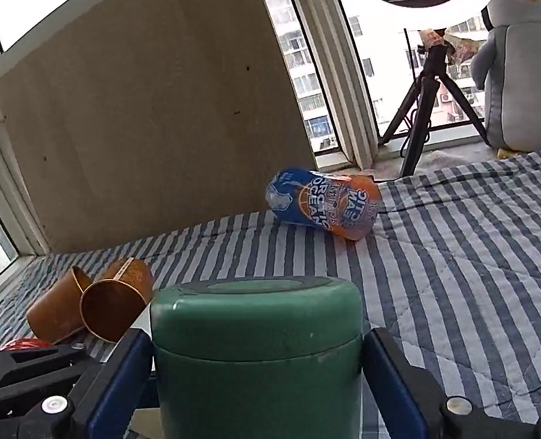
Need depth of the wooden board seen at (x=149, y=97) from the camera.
It's about 493 millimetres away.

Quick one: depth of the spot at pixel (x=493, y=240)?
Maybe 283 millimetres.

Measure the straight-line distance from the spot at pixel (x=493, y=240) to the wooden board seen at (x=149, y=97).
Roughly 482 millimetres in a straight line.

